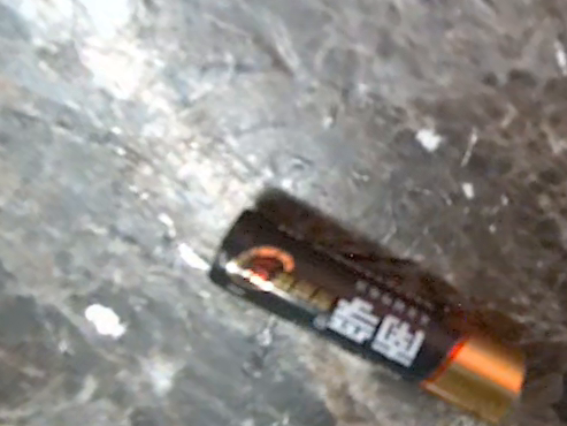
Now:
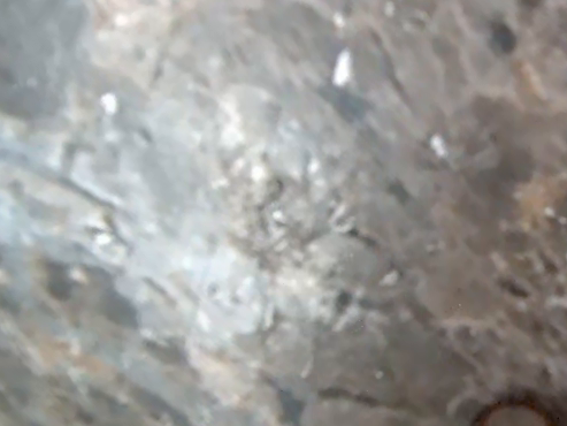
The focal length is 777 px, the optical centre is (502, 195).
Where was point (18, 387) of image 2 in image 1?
out of view
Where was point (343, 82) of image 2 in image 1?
out of view
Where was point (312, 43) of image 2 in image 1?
out of view
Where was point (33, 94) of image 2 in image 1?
out of view
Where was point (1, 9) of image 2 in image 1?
out of view
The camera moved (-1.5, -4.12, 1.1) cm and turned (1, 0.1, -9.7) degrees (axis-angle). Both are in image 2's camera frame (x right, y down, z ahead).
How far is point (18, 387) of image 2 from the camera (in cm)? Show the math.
Same point in image 1: out of view, so can't triangulate
Depth ≈ 9.1 cm
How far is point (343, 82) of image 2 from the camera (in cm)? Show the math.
Same point in image 1: out of view, so can't triangulate
Depth ≈ 7.9 cm
